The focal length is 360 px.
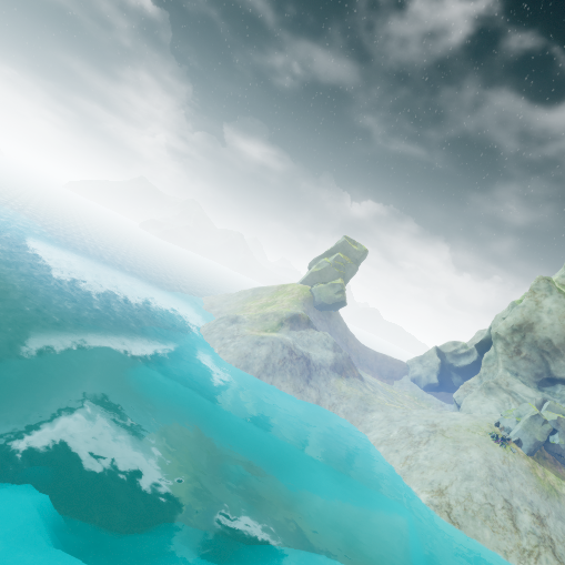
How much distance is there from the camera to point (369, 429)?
39623 millimetres

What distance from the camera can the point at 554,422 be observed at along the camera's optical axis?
3591cm

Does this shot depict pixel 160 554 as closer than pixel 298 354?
Yes

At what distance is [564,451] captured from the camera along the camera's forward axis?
1357 inches

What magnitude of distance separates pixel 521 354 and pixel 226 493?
40.0 m

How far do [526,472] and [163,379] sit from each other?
3575cm

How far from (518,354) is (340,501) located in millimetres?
31968

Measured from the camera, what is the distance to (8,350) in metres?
34.8

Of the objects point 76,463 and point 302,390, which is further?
point 302,390

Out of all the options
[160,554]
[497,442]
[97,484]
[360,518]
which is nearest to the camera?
[160,554]

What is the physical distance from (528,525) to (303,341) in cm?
3028

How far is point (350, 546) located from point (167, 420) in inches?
741

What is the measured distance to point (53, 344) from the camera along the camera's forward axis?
1647 inches

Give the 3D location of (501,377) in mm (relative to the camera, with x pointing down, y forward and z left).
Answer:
(11959, 43272, -27240)

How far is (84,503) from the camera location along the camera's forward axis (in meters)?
21.7

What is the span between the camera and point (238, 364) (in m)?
42.3

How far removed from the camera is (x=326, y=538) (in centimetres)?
2586

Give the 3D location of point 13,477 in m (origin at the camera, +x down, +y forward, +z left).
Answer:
(10.80, 20.23, 14.75)

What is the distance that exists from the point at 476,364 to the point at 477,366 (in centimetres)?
55

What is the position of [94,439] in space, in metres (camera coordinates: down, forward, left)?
(13.52, 31.29, 16.07)

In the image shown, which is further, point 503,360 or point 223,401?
point 503,360

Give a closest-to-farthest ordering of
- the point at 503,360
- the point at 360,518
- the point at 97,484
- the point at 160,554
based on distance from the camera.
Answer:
the point at 160,554
the point at 97,484
the point at 360,518
the point at 503,360

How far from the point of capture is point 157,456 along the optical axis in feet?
101
